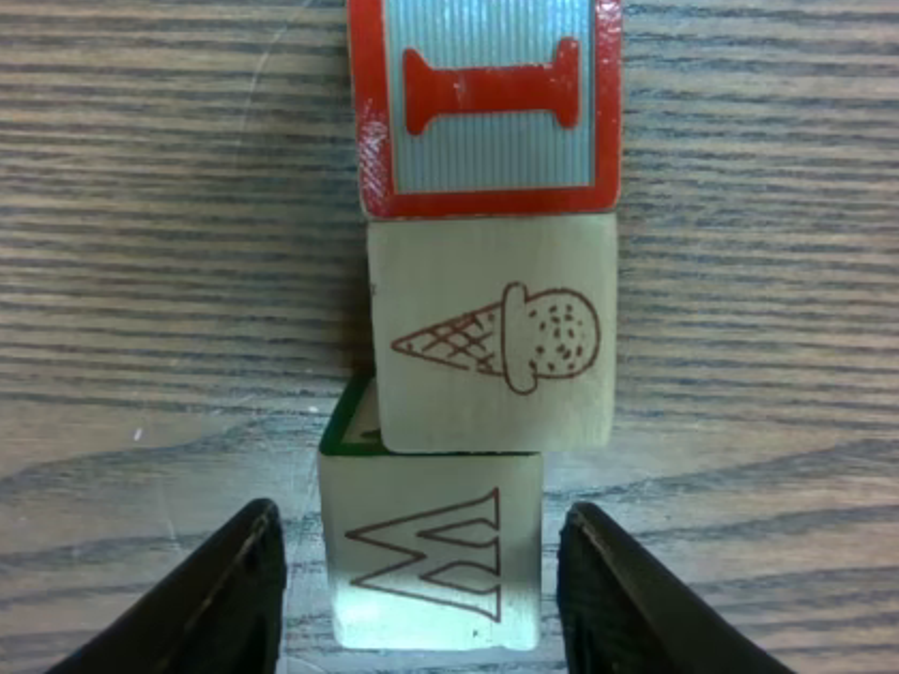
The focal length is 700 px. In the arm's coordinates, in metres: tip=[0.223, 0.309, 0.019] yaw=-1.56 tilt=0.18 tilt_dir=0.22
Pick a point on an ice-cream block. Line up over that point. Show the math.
Ice-cream block: at (493, 287)
Spot straight below the gripper: (416, 540)
Gap right in the image ≈ 0.009 m
Gap up in the image ≈ 0.037 m
Image right, in the arm's axes = (cos(yaw), sin(yaw)) = (cos(-1.56), sin(-1.56)) = (0.011, -1.000)
Image up, in the arm's axes = (-sin(yaw), cos(yaw)) = (1.000, 0.011)
Move = gap right · image right + gap up · image up = 0.009 · (0.011, -1.000) + 0.037 · (1.000, 0.011) = (0.037, -0.009) m
New position = tip + move = (0.223, 0.309) + (0.037, -0.009) = (0.260, 0.300) m
Distance to move = √(0.037² + (-0.009)²) = 0.038 m
Lined up before moving (within 0.02 m)? 0.038 ≥ 0.02, so no
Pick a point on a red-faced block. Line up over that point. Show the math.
Red-faced block: at (482, 13)
Spot straight below the gripper: (416, 540)
Gap right in the image ≈ 0.008 m
Gap up in the image ≈ 0.067 m
Image right, in the arm's axes = (cos(yaw), sin(yaw)) = (cos(-1.56), sin(-1.56)) = (0.011, -1.000)
Image up, in the arm's axes = (-sin(yaw), cos(yaw)) = (1.000, 0.011)
Move = gap right · image right + gap up · image up = 0.008 · (0.011, -1.000) + 0.067 · (1.000, 0.011) = (0.067, -0.007) m
New position = tip + move = (0.223, 0.309) + (0.067, -0.007) = (0.290, 0.302) m
Distance to move = √(0.067² + (-0.007)²) = 0.067 m
Lined up before moving (within 0.02 m)? 0.067 ≥ 0.02, so no
